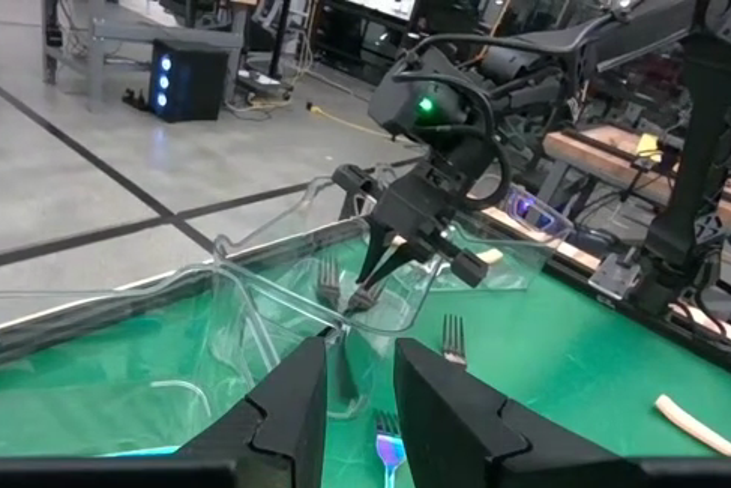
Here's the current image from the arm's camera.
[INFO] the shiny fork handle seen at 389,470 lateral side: right
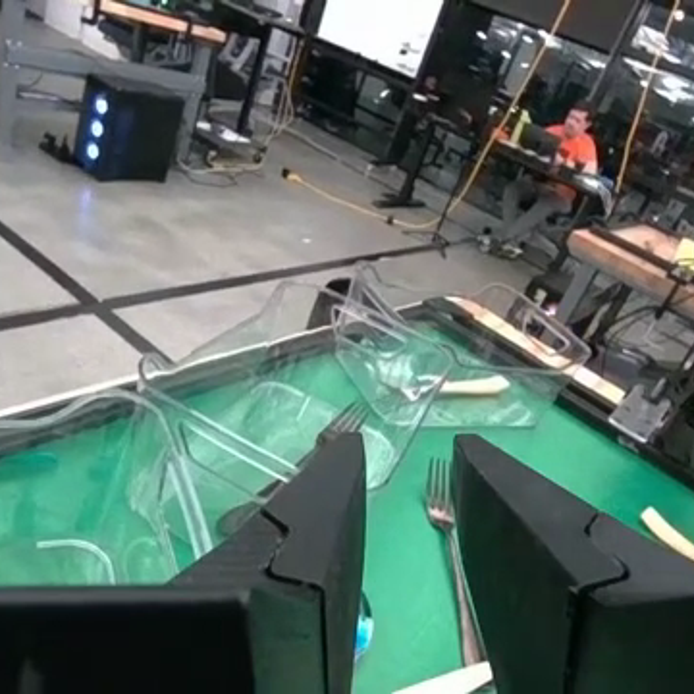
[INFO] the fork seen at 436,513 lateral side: right
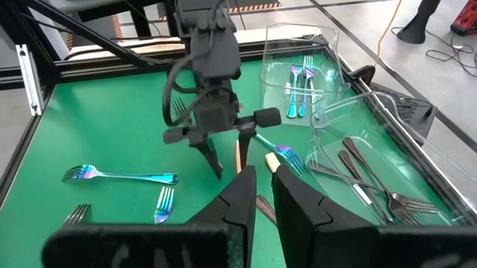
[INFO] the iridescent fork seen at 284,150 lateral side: right
